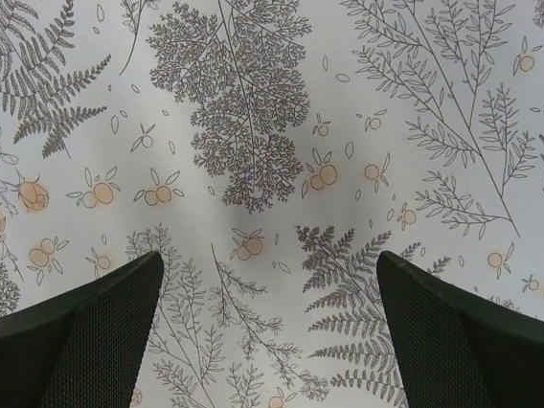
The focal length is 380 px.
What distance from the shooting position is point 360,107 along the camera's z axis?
20.5 cm

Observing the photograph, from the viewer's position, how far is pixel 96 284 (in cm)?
10.5

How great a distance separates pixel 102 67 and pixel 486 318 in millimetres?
217

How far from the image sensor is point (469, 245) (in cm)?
21.4

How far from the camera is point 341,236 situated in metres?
0.22

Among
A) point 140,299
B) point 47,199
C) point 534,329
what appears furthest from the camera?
point 47,199

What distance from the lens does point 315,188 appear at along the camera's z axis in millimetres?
214

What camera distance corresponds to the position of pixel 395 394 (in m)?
0.23

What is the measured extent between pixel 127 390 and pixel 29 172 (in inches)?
6.62

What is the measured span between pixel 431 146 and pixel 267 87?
9.5 cm

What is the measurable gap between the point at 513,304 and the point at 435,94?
5.14 inches

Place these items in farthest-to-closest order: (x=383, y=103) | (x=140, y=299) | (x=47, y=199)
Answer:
(x=47, y=199), (x=383, y=103), (x=140, y=299)

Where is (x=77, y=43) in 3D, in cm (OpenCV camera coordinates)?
(-10.9, -8.9, 21.0)

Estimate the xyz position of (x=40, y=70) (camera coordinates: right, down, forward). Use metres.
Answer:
(-0.131, -0.076, 0.213)

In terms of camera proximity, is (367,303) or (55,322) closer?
(55,322)

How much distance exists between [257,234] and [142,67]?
4.47 inches

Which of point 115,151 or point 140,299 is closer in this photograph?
point 140,299

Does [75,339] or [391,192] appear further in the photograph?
[391,192]

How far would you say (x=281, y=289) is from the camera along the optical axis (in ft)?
0.74

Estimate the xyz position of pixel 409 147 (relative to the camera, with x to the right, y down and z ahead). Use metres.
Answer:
(0.076, -0.031, 0.207)

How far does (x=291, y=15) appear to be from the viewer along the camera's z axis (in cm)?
20.0

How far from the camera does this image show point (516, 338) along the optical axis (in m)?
0.07

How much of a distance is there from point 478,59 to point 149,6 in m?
0.18
